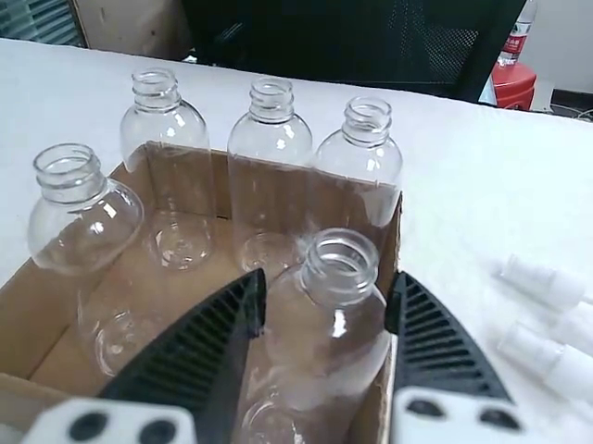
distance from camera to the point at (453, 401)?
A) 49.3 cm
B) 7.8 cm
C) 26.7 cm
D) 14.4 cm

B)

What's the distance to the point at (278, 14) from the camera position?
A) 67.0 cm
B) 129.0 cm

A)

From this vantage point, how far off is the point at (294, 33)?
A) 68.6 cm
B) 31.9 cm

A)

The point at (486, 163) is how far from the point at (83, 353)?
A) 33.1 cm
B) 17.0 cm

A)

